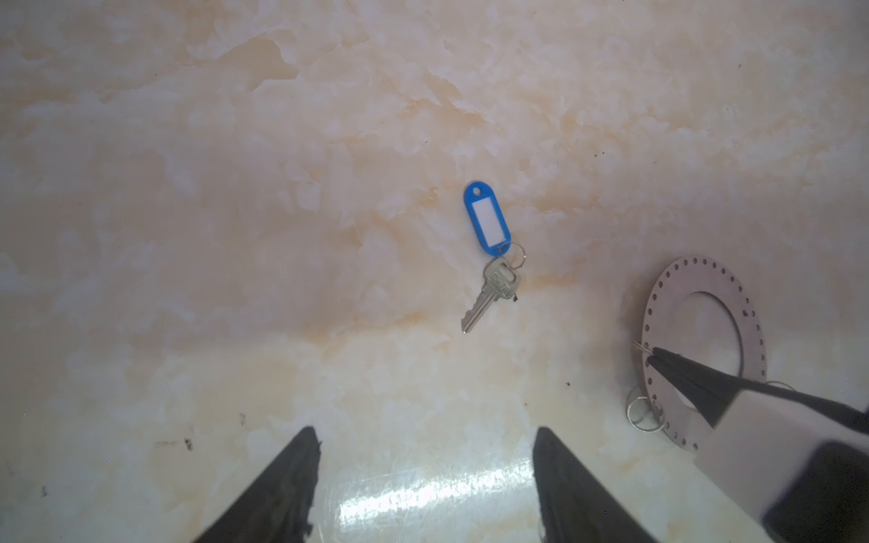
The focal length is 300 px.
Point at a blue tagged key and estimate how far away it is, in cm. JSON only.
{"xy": [481, 202], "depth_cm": 20.2}
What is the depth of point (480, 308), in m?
0.197
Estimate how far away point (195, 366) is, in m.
0.159
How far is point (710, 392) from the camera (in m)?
0.159
